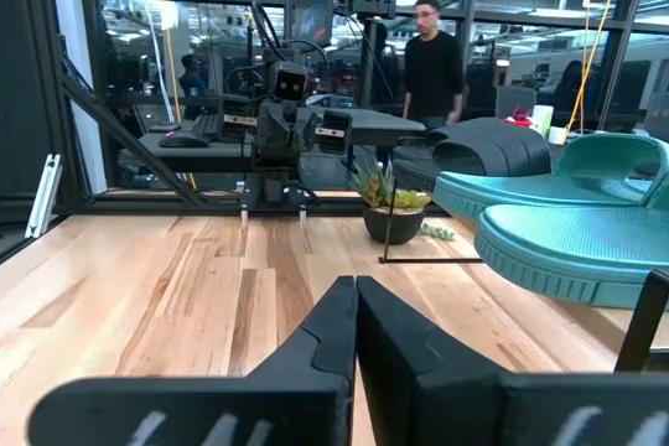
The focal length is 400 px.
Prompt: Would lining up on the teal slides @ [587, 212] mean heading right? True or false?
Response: True

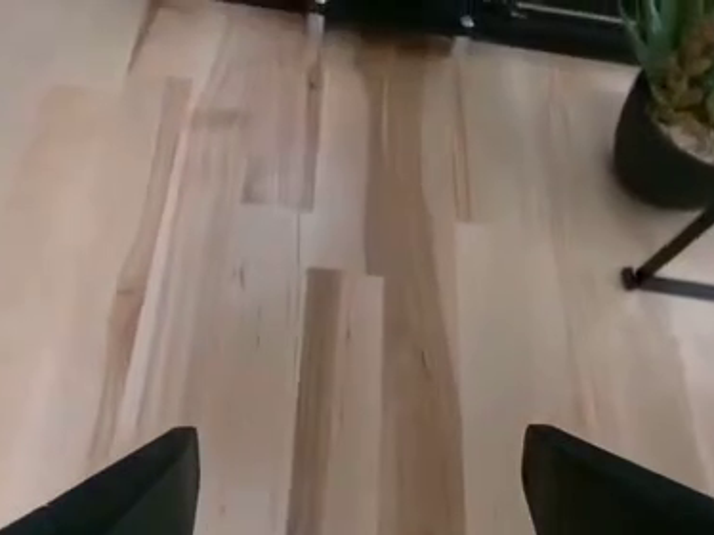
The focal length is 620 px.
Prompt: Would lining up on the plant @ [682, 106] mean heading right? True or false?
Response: True

